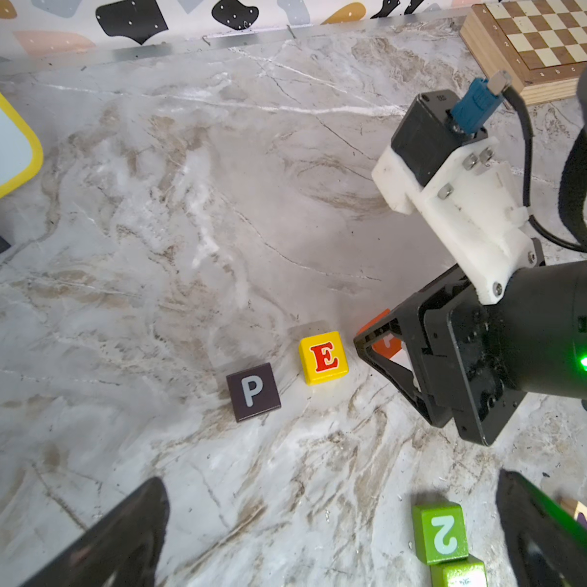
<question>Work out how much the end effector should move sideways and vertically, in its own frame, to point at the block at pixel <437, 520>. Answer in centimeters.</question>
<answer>right 6.6; down 12.5</answer>
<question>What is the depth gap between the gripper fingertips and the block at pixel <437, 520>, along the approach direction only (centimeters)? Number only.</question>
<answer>6.9</answer>
